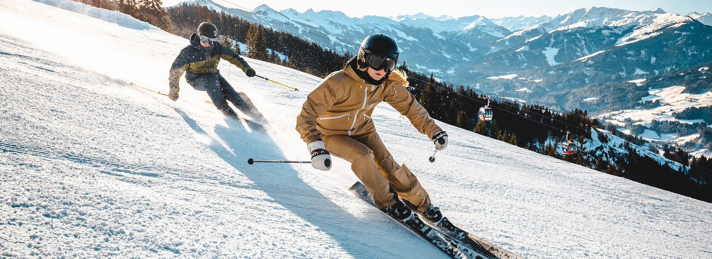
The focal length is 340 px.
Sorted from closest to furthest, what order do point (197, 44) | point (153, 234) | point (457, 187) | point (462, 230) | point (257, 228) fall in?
point (153, 234)
point (257, 228)
point (462, 230)
point (457, 187)
point (197, 44)

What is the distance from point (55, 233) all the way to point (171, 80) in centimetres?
470

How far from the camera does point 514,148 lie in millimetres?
9812

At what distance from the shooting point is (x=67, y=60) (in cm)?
676

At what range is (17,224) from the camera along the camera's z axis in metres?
1.67

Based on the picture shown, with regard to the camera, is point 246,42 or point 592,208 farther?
point 246,42

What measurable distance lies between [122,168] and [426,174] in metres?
3.49

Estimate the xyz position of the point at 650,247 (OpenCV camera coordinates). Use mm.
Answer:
(2938, 1176, 3381)

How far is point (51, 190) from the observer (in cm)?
203

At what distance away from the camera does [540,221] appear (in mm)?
3525

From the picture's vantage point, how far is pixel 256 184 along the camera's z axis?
3.08 metres

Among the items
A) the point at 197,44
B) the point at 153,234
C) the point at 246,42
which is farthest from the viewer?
the point at 246,42

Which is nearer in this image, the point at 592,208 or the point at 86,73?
the point at 592,208

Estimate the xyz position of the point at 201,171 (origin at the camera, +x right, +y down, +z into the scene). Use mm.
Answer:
(-1400, 377, 3070)

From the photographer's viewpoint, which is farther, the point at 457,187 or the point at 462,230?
the point at 457,187

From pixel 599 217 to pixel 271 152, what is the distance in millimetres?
4095

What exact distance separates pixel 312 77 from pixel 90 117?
15919 mm

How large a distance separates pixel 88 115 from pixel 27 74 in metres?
1.81

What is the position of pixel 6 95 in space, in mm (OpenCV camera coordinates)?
(-3786, -372, 3682)

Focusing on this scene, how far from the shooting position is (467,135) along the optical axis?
1071cm

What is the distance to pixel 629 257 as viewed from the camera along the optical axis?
303 cm

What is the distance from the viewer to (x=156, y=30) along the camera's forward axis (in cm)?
2136

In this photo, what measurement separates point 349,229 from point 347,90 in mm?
1248
